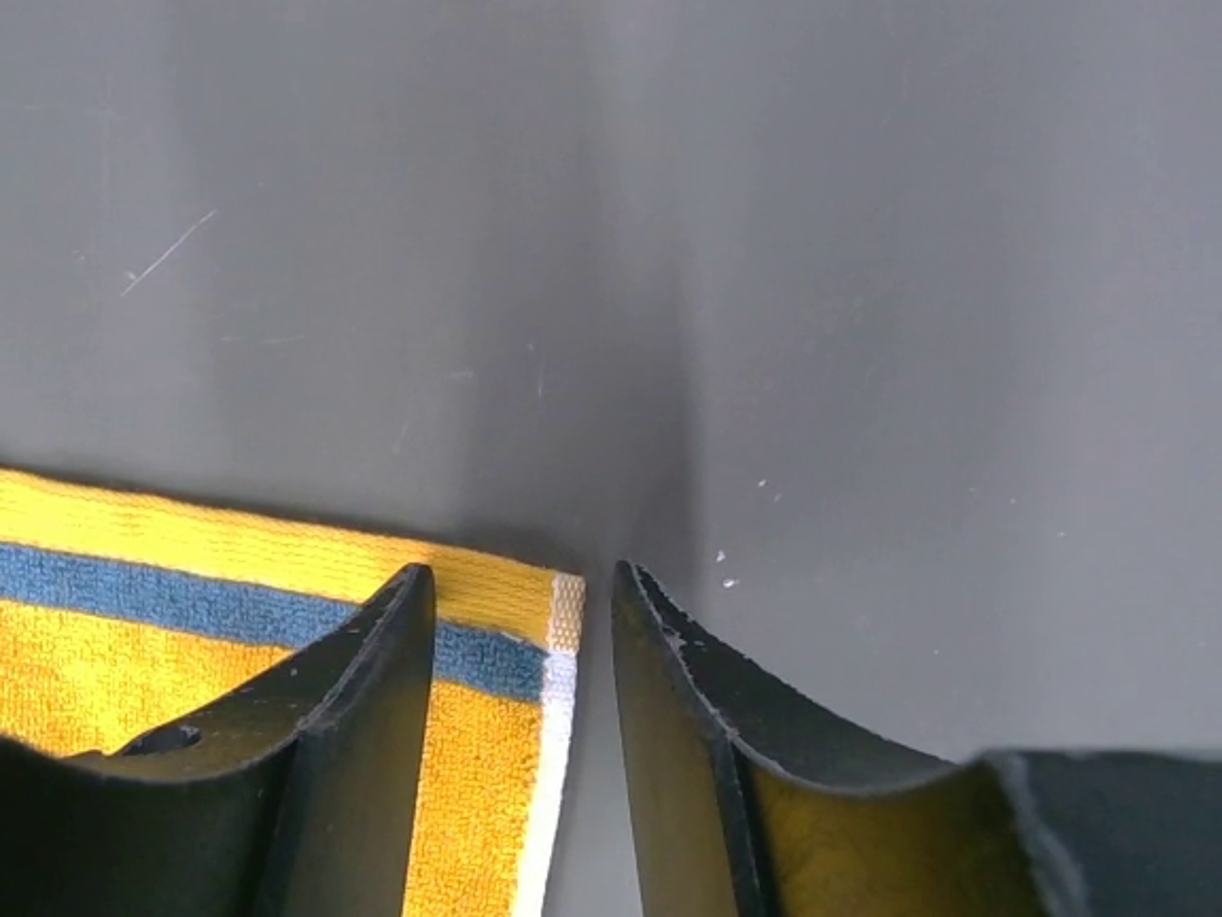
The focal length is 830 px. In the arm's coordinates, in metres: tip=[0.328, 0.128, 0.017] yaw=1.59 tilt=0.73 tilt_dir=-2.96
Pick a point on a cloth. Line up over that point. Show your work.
Cloth: at (60, 616)
Where the gripper would land: (525, 576)
Gap right in the picture ≈ -0.097 m
Gap up in the picture ≈ -0.013 m
Picture right, in the arm's axes = (cos(yaw), sin(yaw)) = (cos(1.59), sin(1.59)) = (-0.019, 1.000)
Picture up, in the arm's axes = (-sin(yaw), cos(yaw)) = (-1.000, -0.019)
Move = gap right * picture right + gap up * picture up = -0.097 * (-0.019, 1.000) + (-0.013) * (-1.000, -0.019) = (0.015, -0.097) m
Goal = tip + move = (0.328, 0.128) + (0.015, -0.097) = (0.343, 0.031) m
Length of the move = sqrt(0.015^2 + (-0.097)^2) = 0.098 m
Lined up before the move (within 0.02 m)? 0.098 >= 0.02, so no
